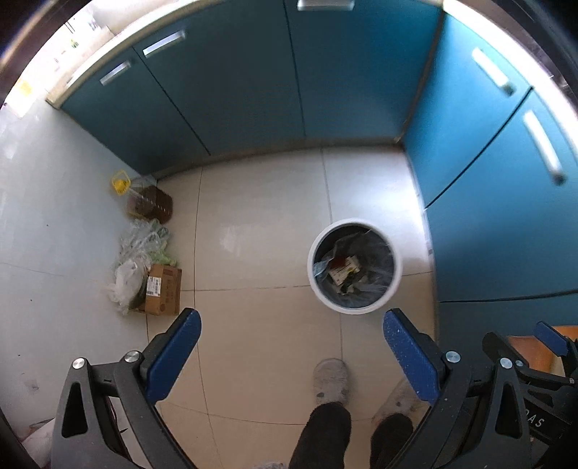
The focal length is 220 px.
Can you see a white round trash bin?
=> yes
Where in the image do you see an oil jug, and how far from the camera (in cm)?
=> [147, 204], 78.0 cm
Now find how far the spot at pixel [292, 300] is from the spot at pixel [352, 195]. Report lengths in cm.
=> approx. 46.3 cm
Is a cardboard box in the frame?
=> yes
